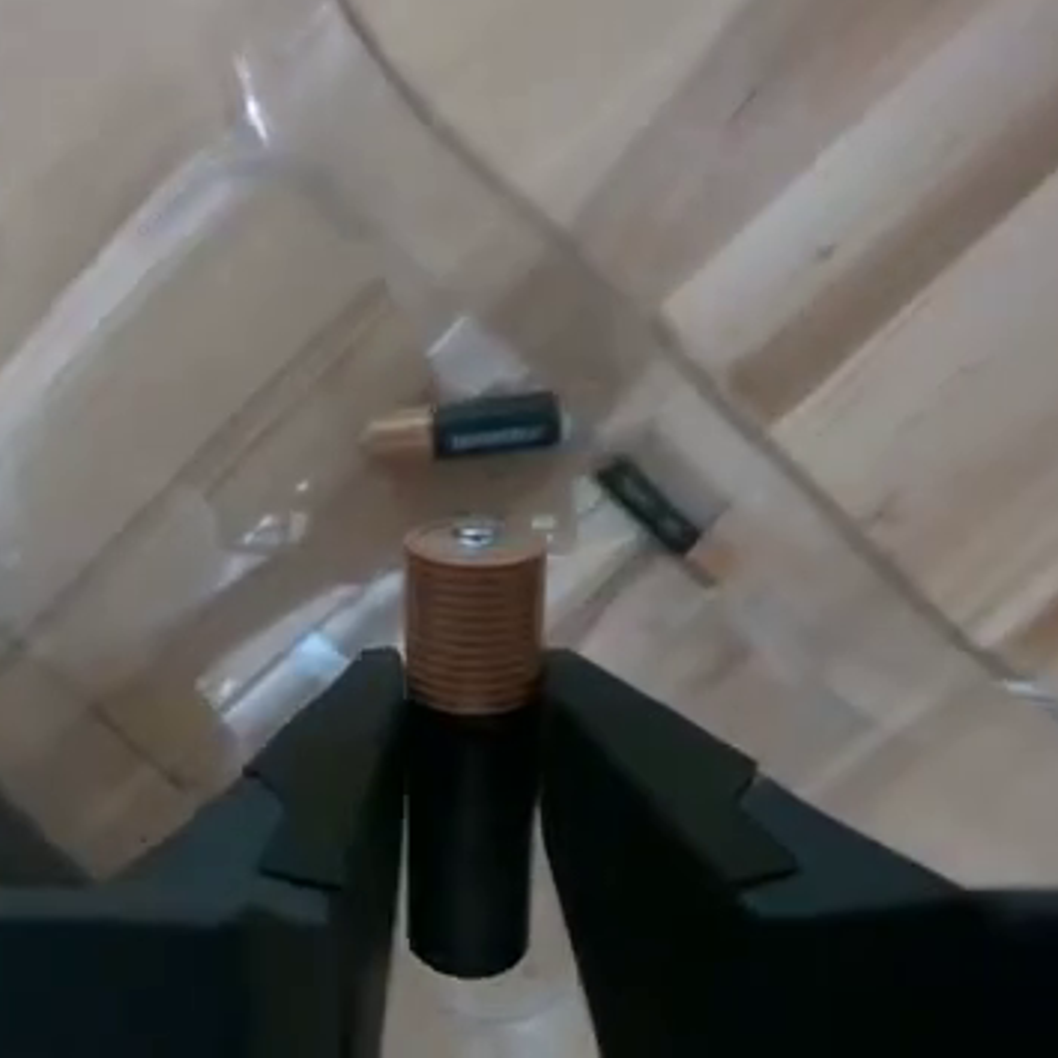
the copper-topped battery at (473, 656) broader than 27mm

no

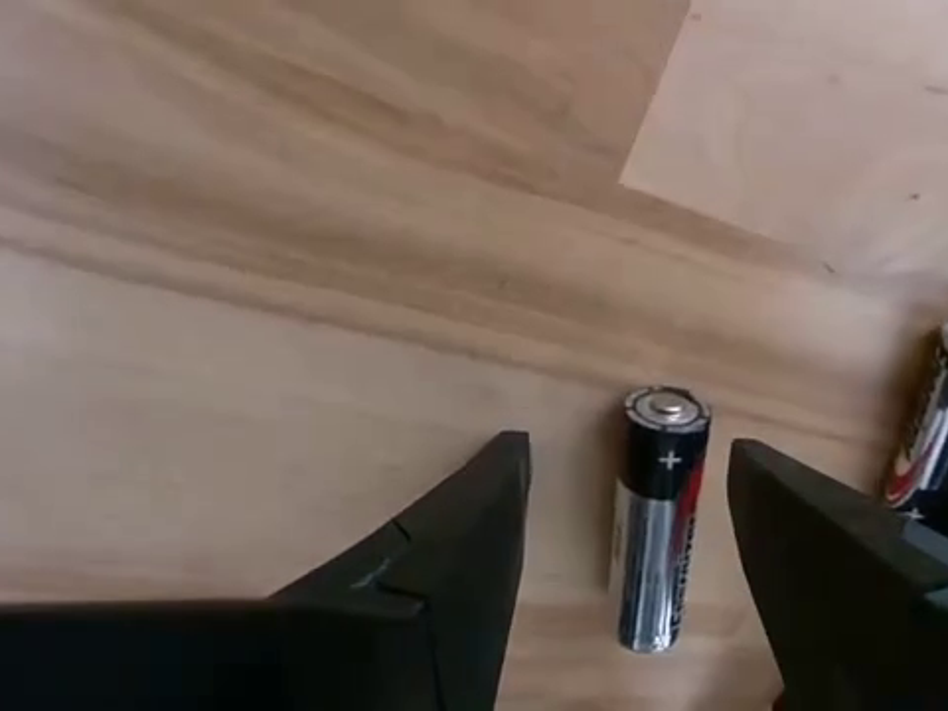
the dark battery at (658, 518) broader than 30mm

no

